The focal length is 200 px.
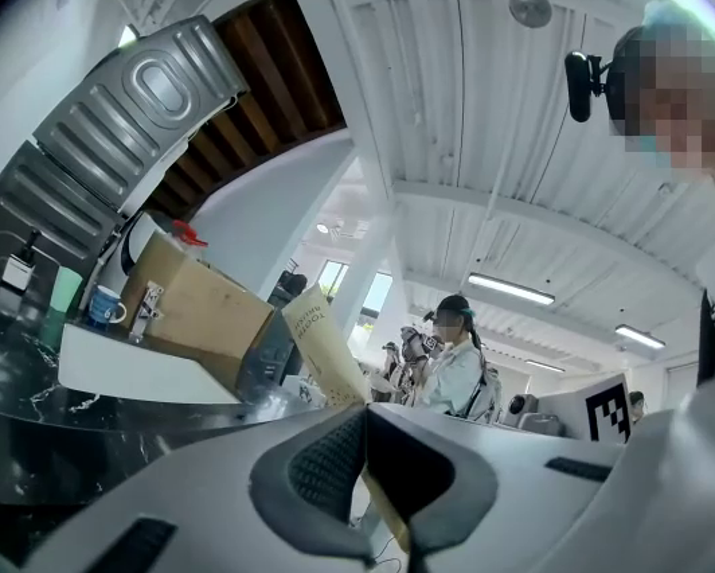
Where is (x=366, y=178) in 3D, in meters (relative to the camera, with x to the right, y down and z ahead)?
(0.079, -1.049, 1.859)

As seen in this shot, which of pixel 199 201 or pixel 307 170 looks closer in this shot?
pixel 307 170

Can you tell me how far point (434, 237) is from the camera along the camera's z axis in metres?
2.565

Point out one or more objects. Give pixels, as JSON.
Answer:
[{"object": "box", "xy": [324, 346]}]

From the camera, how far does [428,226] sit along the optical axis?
2462 millimetres

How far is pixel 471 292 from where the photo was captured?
9.744ft

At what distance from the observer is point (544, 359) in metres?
3.405

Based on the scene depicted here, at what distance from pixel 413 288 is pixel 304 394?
3394 mm

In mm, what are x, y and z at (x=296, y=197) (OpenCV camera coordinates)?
(-457, -676, 1448)

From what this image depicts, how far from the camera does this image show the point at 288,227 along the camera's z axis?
1.305 m

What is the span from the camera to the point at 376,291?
4.168m

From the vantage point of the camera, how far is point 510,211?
1.504 metres

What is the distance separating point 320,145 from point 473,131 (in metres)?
1.343

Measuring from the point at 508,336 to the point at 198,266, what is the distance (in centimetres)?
535.5

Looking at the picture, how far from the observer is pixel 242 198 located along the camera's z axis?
1720 mm

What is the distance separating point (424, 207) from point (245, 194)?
1888 mm

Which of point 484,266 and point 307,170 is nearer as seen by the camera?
point 307,170

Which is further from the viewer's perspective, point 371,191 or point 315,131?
point 371,191
